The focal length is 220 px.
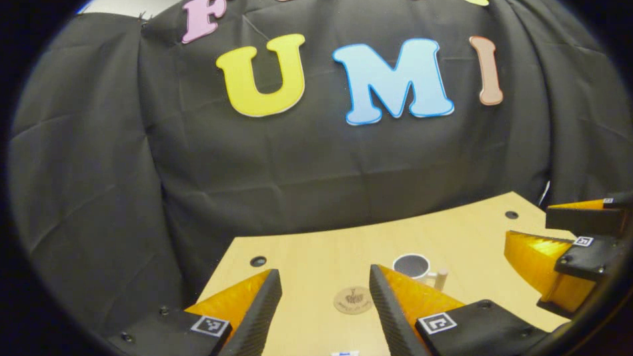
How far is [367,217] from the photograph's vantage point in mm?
793

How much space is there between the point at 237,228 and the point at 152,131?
637mm

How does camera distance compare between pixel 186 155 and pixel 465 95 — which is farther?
pixel 186 155

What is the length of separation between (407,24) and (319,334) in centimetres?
110.1

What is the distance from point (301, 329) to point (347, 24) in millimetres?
1038

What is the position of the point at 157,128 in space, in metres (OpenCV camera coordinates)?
(-0.703, -0.243, 0.728)

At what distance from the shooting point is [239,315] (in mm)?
78

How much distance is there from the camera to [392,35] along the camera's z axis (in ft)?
1.811

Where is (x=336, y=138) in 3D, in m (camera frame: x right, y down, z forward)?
(0.068, -0.153, 0.710)

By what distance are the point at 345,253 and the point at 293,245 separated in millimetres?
198

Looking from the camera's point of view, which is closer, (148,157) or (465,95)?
(465,95)

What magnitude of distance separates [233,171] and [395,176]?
59.8 cm

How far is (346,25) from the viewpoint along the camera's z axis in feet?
1.821

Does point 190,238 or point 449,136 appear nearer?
point 449,136

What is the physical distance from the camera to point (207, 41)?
62.5 centimetres

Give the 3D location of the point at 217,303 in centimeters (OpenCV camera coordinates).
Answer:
(-5.3, 7.6, 8.6)

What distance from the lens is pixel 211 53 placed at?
0.643 meters

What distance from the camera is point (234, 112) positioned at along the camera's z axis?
2.315ft

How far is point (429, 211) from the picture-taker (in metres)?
0.758

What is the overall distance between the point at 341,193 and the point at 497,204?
676 millimetres

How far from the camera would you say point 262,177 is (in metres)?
0.767
